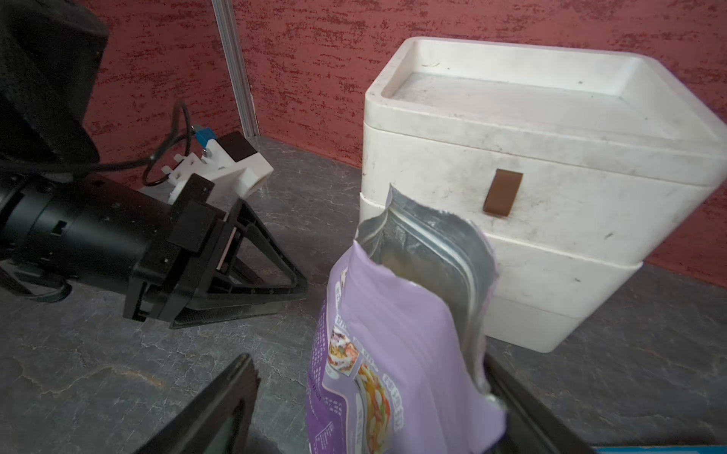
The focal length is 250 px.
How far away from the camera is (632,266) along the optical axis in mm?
224

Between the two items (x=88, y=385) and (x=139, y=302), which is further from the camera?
(x=88, y=385)

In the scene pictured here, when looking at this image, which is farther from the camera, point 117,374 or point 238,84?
point 238,84

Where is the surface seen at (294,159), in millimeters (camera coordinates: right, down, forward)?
(-169, -154, 671)

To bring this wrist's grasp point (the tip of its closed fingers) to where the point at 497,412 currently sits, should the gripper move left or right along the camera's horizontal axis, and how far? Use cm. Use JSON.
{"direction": "right", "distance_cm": 3.8}

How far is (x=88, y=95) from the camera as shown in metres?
0.124

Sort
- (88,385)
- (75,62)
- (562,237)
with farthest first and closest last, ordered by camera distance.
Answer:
(88,385) → (562,237) → (75,62)

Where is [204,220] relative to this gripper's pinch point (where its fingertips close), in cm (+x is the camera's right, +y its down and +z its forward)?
(-8.8, -5.2, 4.9)

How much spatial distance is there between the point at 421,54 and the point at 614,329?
434mm

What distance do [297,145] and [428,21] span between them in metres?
0.459

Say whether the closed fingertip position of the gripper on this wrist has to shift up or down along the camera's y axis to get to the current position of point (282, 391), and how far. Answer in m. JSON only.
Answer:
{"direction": "down", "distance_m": 0.123}

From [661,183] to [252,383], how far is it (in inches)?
11.01

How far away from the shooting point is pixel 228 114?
2.446 ft

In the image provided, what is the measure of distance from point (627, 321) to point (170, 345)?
24.01 inches

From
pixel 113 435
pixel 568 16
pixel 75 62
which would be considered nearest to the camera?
pixel 75 62

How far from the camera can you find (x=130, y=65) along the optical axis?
1.719ft

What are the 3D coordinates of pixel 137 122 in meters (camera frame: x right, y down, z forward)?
(-0.493, -0.207, 0.566)

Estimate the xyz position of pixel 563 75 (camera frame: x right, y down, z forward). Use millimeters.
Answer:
(242, -162, 301)

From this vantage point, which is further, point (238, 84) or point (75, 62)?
point (238, 84)

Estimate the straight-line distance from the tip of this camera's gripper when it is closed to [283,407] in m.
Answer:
0.234

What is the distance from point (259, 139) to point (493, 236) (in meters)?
0.710

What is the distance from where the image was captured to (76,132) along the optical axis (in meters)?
0.125

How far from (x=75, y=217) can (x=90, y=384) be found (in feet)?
0.901

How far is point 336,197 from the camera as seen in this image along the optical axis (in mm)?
553

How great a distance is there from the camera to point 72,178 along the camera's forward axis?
132 millimetres

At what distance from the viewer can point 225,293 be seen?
145mm

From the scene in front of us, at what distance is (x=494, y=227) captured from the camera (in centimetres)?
24.3
